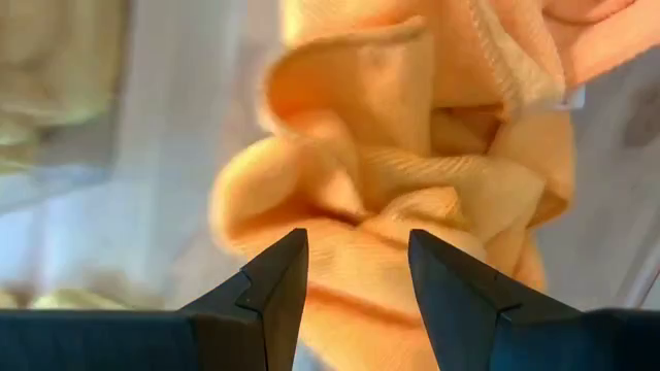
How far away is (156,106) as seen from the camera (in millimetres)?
231

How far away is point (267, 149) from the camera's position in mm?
133

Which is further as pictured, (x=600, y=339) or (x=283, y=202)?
(x=283, y=202)

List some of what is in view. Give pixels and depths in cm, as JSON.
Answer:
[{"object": "rumpled orange towels", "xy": [414, 164], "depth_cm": 13.6}]

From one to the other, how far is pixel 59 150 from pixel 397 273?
0.27 metres

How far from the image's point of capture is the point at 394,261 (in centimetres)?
12.7

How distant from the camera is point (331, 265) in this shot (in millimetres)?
133

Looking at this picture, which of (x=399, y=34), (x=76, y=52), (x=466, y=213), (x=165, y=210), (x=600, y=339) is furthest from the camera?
(x=165, y=210)

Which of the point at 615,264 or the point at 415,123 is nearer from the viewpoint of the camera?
the point at 415,123

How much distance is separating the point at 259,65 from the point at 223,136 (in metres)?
0.05

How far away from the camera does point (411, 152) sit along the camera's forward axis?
13.8 centimetres

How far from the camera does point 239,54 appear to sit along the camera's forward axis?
0.704 feet

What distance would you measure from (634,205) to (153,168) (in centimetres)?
30.8

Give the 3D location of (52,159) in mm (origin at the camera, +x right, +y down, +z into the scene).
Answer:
(-214, -22, 252)

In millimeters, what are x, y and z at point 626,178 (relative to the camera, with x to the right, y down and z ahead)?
(168, -6, 188)

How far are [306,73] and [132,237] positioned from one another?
207 mm

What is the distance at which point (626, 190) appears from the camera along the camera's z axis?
18.9 cm

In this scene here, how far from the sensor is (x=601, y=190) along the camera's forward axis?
19.2 centimetres
